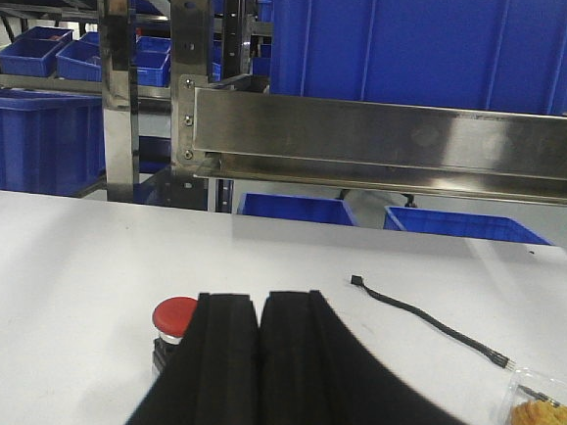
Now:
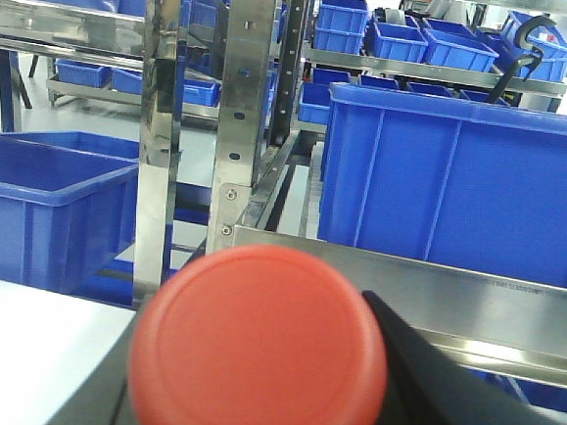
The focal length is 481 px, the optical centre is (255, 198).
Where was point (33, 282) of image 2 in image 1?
[9, 188]
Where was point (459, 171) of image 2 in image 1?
[383, 18]
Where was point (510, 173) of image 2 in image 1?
[424, 16]
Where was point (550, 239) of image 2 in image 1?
[462, 72]
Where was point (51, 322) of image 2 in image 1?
[33, 210]
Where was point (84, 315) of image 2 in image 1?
[64, 205]
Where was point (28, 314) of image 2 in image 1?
[10, 206]
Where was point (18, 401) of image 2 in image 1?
[12, 257]
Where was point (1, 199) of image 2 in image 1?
out of view
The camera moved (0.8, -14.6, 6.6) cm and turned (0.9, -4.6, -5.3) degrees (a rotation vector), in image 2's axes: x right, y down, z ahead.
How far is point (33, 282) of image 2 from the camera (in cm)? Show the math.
Match in image 1: (9, 188)
Lens distortion: small
Without the rotation = (9, 188) rotated by (-0.9, 4.6, 5.3) degrees = (57, 176)
Parallax in y = 176 - 282 = -106 px
Pixels from centre = 176 - 198 = -22 px
Depth = (focal length * move down - pixels from centre * move ahead) / parallax = (481 * (-14.6) - (-22) * 6.6) / (-106) = (-7022.6 - (-145.2)) / (-106) = -6877.4 / (-106) = 64.9 cm
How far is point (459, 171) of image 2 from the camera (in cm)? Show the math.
Match in image 1: (383, 18)
Lens distortion: small
Without the rotation = (383, 18) rotated by (-0.9, 4.6, 5.3) degrees = (441, 37)
Parallax in y = 37 - 171 = -134 px
Pixels from centre = 37 - 198 = -161 px
Depth = (focal length * move down - pixels from centre * move ahead) / parallax = (481 * (-14.6) - (-161) * 6.6) / (-134) = (-7022.6 - (-1062.6)) / (-134) = -5960 / (-134) = 44.5 cm
